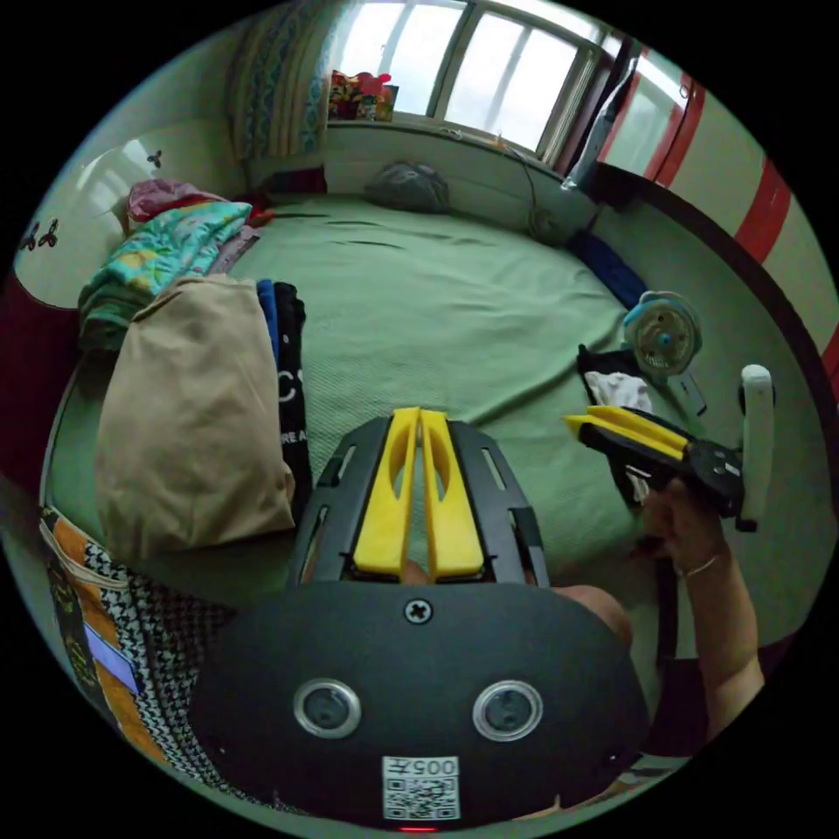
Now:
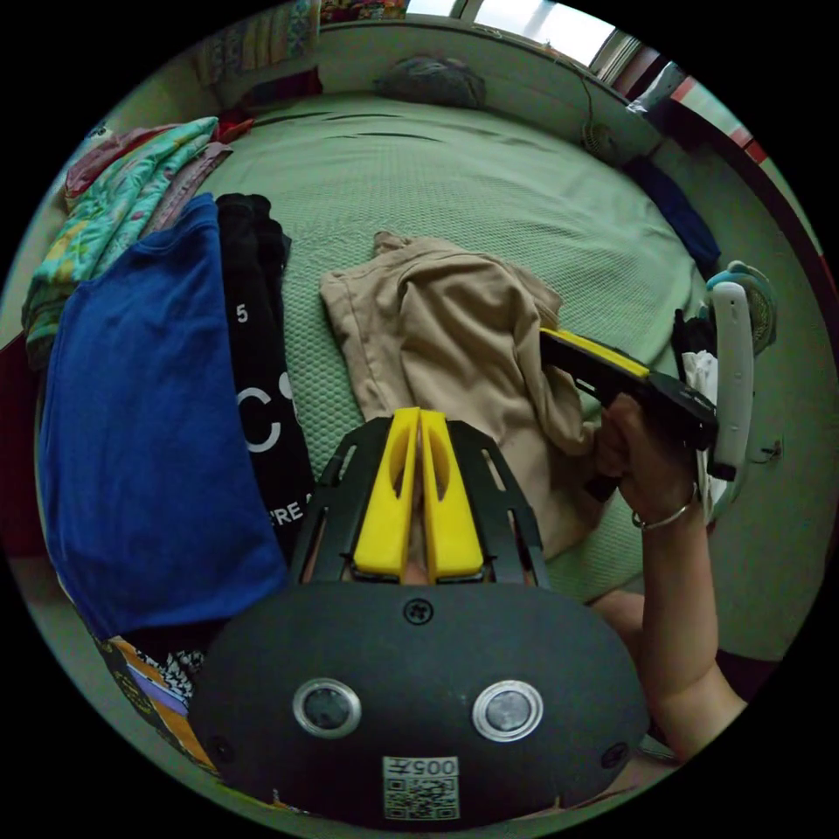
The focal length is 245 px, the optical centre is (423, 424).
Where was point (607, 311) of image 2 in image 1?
[511, 355]
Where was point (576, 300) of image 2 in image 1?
[483, 350]
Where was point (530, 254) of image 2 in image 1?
[452, 325]
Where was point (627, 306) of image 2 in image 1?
[531, 351]
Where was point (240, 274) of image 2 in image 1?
[288, 322]
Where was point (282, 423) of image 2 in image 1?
[297, 390]
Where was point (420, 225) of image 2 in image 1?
[381, 310]
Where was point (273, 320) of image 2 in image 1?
[300, 347]
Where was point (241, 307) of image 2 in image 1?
[287, 336]
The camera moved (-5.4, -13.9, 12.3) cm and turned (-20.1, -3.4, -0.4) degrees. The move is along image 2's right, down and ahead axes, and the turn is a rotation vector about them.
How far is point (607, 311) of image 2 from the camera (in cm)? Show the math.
Match in image 1: (511, 355)
Lens distortion: too large to triangulate
Estimated depth ≈ 27.7 cm
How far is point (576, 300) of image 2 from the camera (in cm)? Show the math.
Match in image 1: (483, 350)
Lens distortion: too large to triangulate
Estimated depth ≈ 26.6 cm
